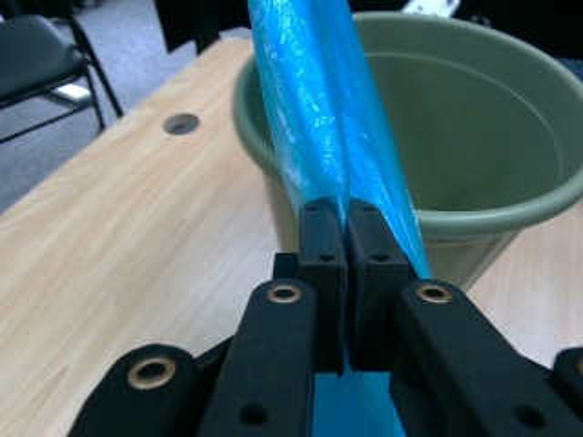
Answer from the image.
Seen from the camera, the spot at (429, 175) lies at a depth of 0.355 m.
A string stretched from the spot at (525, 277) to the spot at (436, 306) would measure 0.375 m.
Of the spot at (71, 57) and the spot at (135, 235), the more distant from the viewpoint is the spot at (71, 57).
